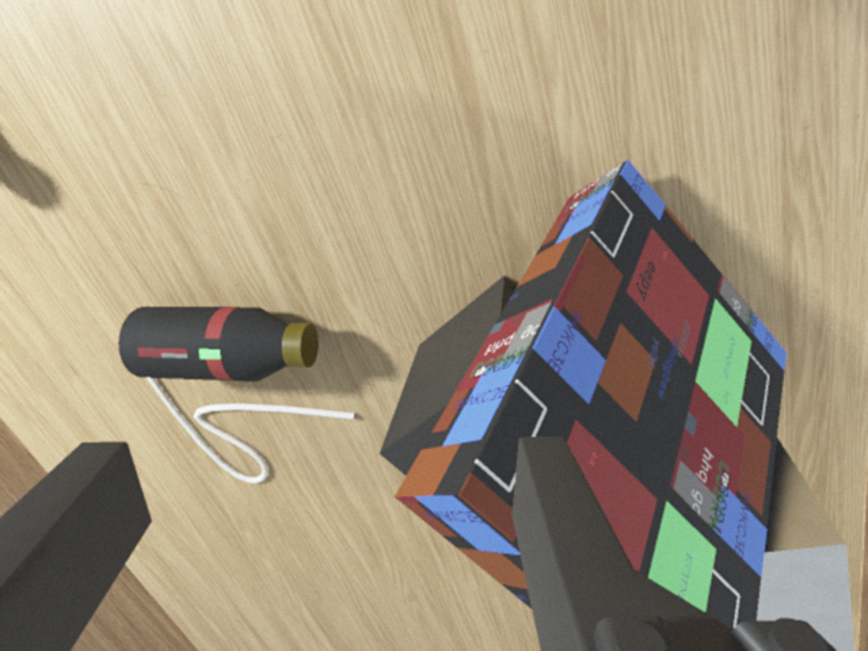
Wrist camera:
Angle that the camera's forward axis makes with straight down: 30°
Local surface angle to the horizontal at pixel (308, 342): 90°
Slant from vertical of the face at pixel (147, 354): 79°
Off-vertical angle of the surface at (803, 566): 90°
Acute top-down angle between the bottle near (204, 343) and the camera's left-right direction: 4°
